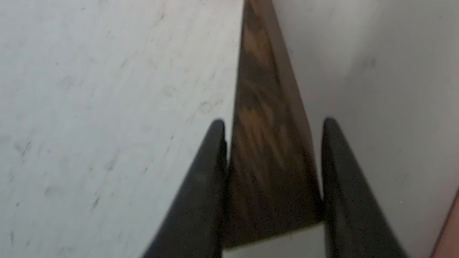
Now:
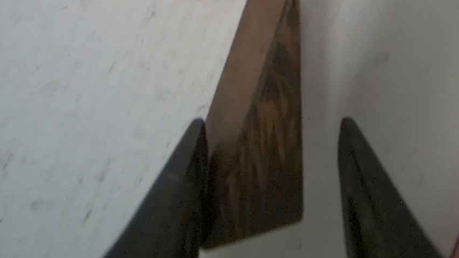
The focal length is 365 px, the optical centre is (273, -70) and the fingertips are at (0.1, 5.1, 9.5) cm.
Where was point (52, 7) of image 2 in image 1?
[73, 8]
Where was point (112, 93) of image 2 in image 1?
[123, 88]
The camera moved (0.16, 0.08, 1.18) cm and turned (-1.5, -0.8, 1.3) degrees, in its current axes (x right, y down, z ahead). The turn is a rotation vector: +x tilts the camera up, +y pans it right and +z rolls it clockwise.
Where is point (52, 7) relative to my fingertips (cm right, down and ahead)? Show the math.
In image 1: (73, 8)
Lens distortion: small
Without the rotation = (73, 8) rotated by (1.5, 0.8, -1.3) degrees = (82, 2)
Parallax in x = 82 - 52 = 30 px
Pixels from centre = 82 - 273 = -191 px
Depth = (focal length · move right - pixels from centre · move ahead) / parallax = (365 · 0.16 - (-191) · 1.18) / 30 = (58.4 - (-225.38)) / 30 = 283.78 / 30 = 9.5 cm
Right of the camera = (x - centre x) · depth / focal length = (52 - 273) · 9.5 / 365 = -5.8 cm
Down from the camera = (y - centre y) · depth / focal length = (7 - (-70)) · 9.5 / 365 = 2.0 cm
Offset = (right, down, depth) - fingertips = (-5.8, 2.0, 9.5) - (0.1, 5.1, 9.5) = (-5.9, -3.1, 0.0) cm
If I closed now, would that point be between the fingertips? no
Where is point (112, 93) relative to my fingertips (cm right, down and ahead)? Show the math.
In image 1: (123, 88)
Lens distortion: small
Without the rotation = (123, 88) rotated by (1.5, 0.8, -1.3) degrees = (134, 79)
Parallax in x = 134 - 112 = 22 px
Pixels from centre = 134 - 273 = -139 px
Depth = (focal length · move right - pixels from centre · move ahead) / parallax = (365 · 0.16 - (-139) · 1.18) / 22 = (58.4 - (-164.02)) / 22 = 222.42 / 22 = 10.1 cm
Right of the camera ≈ -4.5 cm
Down from the camera ≈ 4.2 cm
Offset = (right, down, depth) - fingertips = (-4.5, 4.2, 10.1) - (0.1, 5.1, 9.5) = (-4.6, -0.9, 0.6) cm
If I closed now, would that point be between the fingertips? maybe
